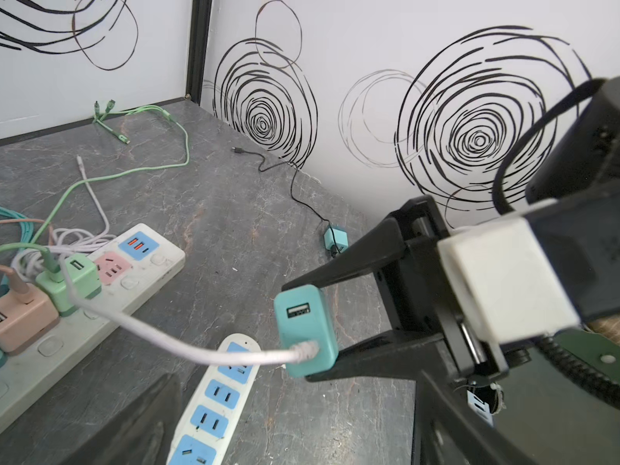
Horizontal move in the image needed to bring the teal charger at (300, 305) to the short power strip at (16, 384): left.
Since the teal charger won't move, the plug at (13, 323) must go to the right in the image to meet it.
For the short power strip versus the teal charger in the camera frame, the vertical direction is down.
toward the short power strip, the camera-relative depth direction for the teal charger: farther
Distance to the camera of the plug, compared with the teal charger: farther.
